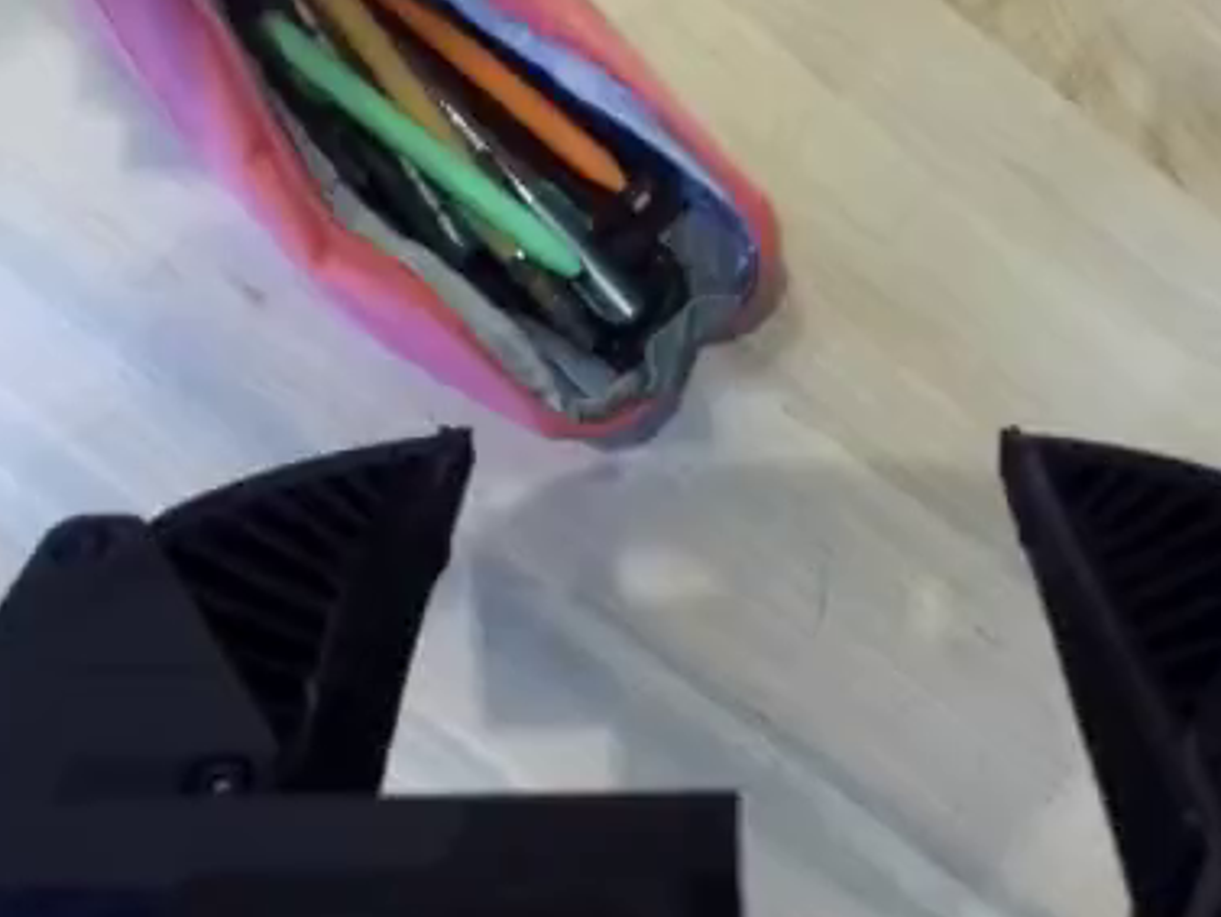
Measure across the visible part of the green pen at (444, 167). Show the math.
Real span ~ 11.1 cm
Edge pixels: (263, 23), (577, 273)
Span in pixels = sqrt((577 - 263)**2 + (273 - 23)**2) = 401 px
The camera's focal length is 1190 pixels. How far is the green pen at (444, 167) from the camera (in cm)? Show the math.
Depth = focal length * real span / span in pixels = 1190 * 11.1 / 401 = 32.9 cm
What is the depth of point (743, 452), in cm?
38.0
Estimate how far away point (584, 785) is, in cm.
37.0
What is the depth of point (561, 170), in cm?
35.0
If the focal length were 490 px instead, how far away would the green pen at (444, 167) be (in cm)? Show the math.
Depth = focal length * real span / span in pixels = 490 * 11.1 / 401 = 13.6 cm
